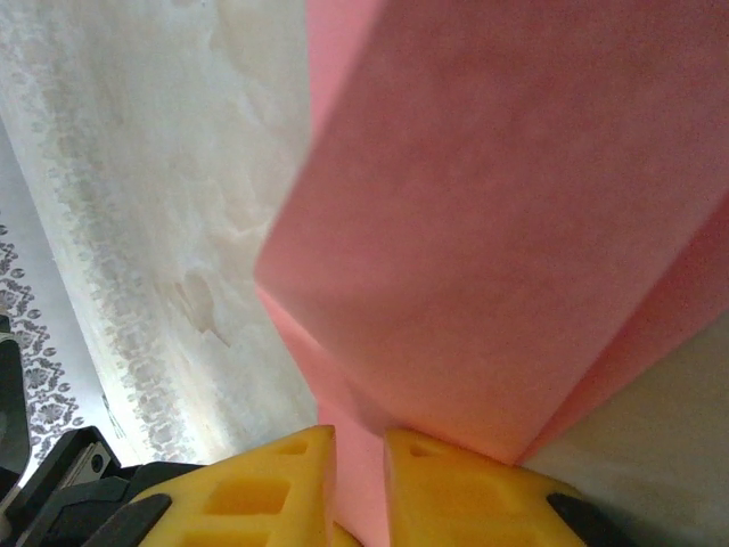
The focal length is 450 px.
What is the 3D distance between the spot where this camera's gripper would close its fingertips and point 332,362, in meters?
0.019

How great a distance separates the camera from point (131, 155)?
0.572ft

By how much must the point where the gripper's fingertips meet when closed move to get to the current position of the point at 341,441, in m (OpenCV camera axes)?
(-0.006, 0.005, 0.016)

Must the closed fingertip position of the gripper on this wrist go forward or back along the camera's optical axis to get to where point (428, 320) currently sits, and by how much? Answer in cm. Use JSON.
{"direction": "back", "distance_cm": 1.9}

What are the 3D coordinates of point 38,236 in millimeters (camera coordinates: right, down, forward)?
(-439, -56, 596)

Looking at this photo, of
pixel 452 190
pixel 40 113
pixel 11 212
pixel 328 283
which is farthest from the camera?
pixel 11 212

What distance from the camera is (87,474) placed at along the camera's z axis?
0.147 meters

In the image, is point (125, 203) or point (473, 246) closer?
point (473, 246)

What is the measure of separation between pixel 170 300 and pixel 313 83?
5.98 inches

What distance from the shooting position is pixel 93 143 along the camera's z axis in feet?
0.706

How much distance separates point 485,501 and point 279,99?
0.079 metres

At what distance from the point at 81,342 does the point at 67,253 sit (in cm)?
26.4

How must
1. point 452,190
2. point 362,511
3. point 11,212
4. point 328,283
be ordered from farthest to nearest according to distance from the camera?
point 11,212 > point 362,511 > point 328,283 > point 452,190

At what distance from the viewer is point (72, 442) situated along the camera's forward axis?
15.0cm

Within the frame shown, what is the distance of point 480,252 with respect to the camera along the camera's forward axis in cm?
6.3

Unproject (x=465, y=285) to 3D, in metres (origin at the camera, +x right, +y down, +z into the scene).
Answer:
(0.015, 0.001, 0.067)

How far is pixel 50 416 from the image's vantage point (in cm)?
63.9

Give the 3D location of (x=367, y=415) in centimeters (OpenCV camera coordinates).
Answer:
(0.1, 3.0, 9.7)

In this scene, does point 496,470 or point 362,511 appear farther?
point 362,511

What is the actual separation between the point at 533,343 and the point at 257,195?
73mm

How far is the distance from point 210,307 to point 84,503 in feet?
0.222

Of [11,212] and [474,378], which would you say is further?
[11,212]

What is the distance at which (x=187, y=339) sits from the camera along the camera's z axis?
0.199 meters

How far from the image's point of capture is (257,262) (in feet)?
0.387

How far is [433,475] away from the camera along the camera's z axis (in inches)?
2.72

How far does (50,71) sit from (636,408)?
0.301 meters

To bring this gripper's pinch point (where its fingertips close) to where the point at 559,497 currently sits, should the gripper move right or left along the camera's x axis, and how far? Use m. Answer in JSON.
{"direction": "right", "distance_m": 0.027}
